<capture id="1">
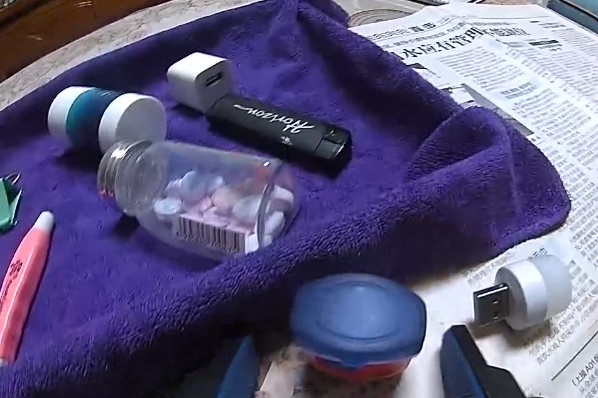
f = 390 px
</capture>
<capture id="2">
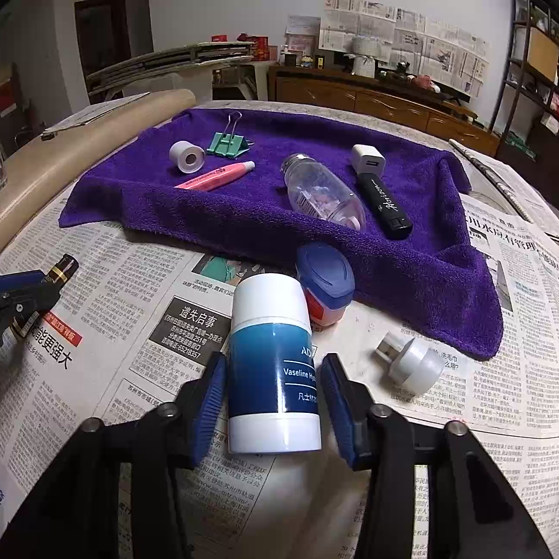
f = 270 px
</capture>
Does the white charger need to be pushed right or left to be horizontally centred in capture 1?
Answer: right
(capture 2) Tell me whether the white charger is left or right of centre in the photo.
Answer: right
